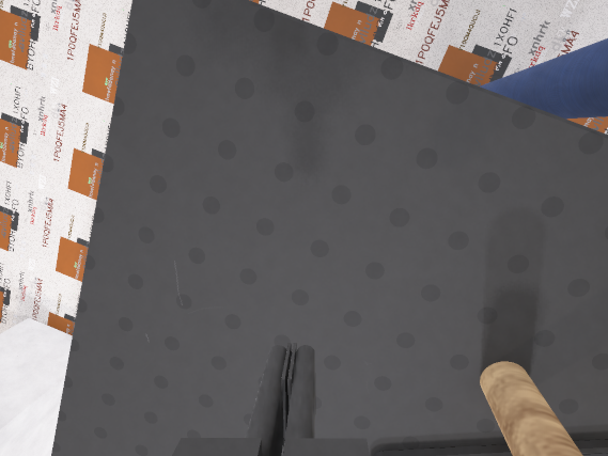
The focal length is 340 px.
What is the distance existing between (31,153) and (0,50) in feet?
0.98

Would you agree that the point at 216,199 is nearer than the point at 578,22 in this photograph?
Yes

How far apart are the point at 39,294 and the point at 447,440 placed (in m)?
1.45

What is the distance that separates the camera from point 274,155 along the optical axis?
0.18 m

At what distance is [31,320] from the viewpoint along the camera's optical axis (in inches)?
49.50

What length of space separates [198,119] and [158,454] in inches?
9.40

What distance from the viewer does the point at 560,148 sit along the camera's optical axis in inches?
6.06

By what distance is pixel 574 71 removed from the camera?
1.272ft

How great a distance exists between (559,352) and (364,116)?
0.17 m

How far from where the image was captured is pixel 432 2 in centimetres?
78.5

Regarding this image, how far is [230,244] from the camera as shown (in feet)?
0.64

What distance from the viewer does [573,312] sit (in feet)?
0.57

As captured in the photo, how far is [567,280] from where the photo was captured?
170mm

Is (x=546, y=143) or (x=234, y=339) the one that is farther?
(x=234, y=339)

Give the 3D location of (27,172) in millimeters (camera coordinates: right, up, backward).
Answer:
(-885, 180, -1102)

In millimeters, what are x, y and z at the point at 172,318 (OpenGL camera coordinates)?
(-83, -57, -218)

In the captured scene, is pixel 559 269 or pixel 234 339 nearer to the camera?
pixel 559 269
